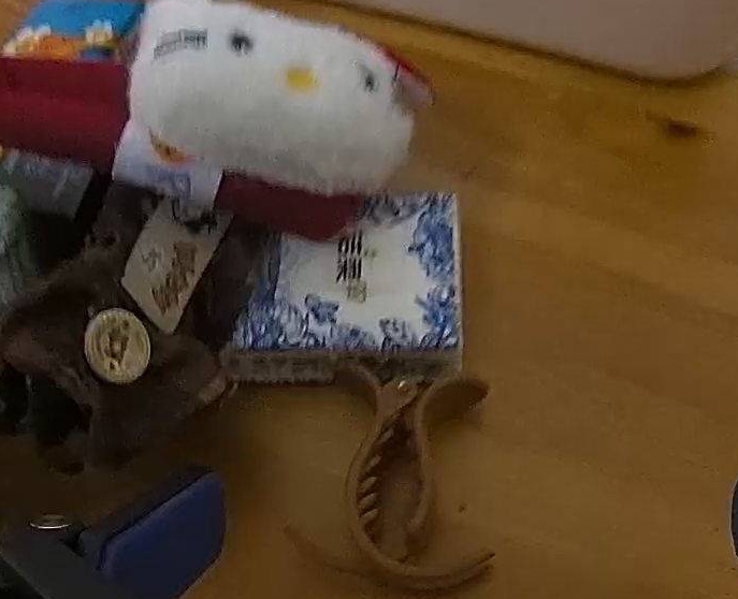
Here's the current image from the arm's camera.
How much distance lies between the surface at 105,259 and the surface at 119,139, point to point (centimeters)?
3 centimeters.
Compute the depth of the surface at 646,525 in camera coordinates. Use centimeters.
17 centimeters.
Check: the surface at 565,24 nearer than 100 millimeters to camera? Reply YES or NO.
NO.
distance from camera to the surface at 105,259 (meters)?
0.17 meters.
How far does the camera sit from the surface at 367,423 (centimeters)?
19 centimeters.
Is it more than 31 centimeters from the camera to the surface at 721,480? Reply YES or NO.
NO.
